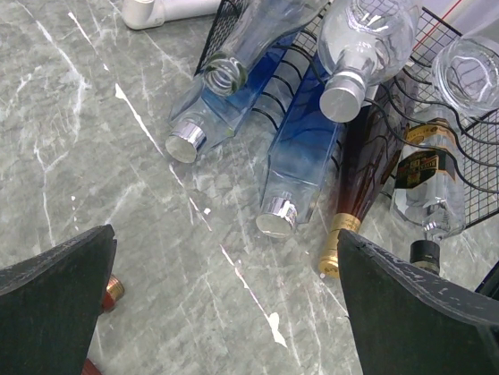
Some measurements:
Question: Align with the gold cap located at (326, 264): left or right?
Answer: right

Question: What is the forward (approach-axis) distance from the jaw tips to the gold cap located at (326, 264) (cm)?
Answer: approx. 10.5 cm

